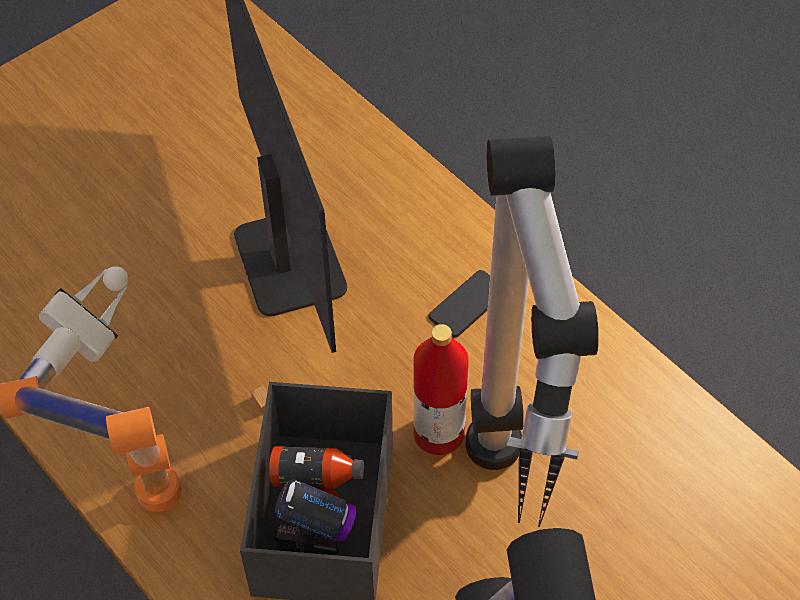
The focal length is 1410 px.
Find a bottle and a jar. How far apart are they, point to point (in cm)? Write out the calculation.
Bottle: pixel (439, 392), depth ≈ 224.2 cm
Jar: pixel (315, 510), depth ≈ 214.3 cm
Difference across the image ≈ 25.7 cm
Depth difference = 224.2 − 214.3 = 9.9 cm
Total distance = √(difference across the image² + depth difference²) = √(25.7² + 9.9²) = 27.5 cm
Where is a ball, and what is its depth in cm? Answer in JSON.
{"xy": [115, 278], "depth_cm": 243.7}
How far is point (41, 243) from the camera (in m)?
2.677
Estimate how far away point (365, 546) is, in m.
2.310
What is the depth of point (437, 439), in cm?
236.6
